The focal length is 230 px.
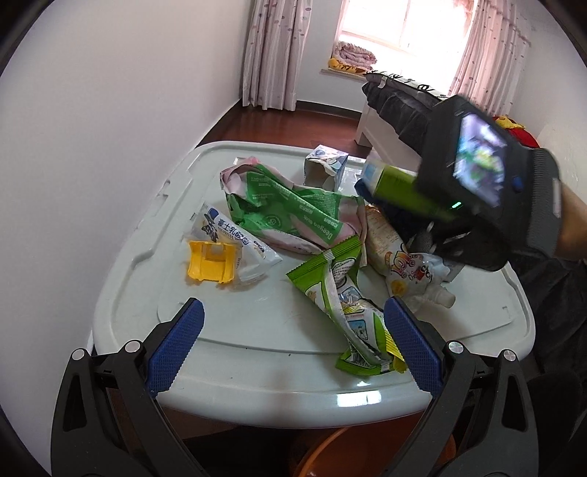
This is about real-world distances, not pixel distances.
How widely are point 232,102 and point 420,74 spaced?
188.1cm

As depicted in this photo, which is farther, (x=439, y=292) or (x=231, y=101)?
(x=231, y=101)

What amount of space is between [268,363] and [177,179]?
11.65 inches

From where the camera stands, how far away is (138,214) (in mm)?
585

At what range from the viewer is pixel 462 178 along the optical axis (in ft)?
0.322

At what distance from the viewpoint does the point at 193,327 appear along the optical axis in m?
0.092

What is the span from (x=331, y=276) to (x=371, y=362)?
82mm

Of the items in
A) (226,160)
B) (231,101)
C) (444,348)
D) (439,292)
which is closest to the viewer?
(444,348)

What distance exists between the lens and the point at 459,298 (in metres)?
0.246

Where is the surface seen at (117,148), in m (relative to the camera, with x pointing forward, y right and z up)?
(0.413, -0.460, 0.234)

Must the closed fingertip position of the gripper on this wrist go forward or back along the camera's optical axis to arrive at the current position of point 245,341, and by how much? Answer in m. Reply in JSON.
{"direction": "forward", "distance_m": 0.051}

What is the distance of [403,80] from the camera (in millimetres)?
821

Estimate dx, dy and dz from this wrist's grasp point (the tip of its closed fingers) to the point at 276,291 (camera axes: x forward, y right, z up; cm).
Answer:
(9.2, -1.9, -1.9)

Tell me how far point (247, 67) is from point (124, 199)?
1616mm

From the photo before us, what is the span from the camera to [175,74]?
1.906ft

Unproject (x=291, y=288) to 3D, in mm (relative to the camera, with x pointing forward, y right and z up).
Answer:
(228, -3, -51)

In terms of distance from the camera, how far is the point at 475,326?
0.701 ft

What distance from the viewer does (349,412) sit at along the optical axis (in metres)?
0.144

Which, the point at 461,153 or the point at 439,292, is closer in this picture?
the point at 461,153

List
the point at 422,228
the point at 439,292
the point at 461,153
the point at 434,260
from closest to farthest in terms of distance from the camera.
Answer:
the point at 461,153 < the point at 439,292 < the point at 434,260 < the point at 422,228

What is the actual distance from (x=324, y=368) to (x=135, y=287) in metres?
0.205

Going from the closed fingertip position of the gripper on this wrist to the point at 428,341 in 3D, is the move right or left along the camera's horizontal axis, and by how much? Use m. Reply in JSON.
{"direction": "right", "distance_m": 0.051}

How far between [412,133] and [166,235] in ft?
2.892

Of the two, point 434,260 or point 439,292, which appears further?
point 434,260

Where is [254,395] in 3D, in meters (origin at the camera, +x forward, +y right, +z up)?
(0.146, -0.032, -0.125)

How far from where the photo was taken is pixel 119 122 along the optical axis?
38.9cm

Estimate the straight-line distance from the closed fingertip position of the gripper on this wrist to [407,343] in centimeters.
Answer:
7.0
